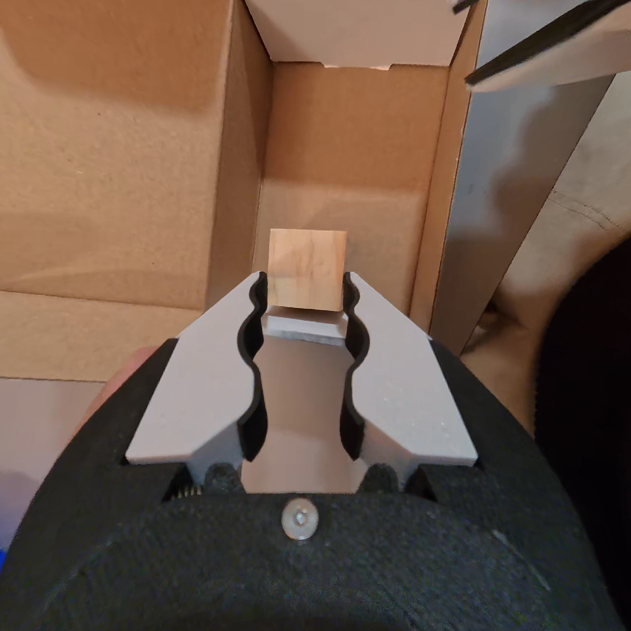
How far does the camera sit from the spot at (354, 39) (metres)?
0.154
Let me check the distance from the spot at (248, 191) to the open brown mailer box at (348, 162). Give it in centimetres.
6.1
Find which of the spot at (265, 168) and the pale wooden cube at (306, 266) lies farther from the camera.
spot at (265, 168)
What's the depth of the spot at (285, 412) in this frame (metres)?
0.207
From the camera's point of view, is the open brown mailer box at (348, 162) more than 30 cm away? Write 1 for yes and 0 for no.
0
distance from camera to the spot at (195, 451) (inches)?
2.5
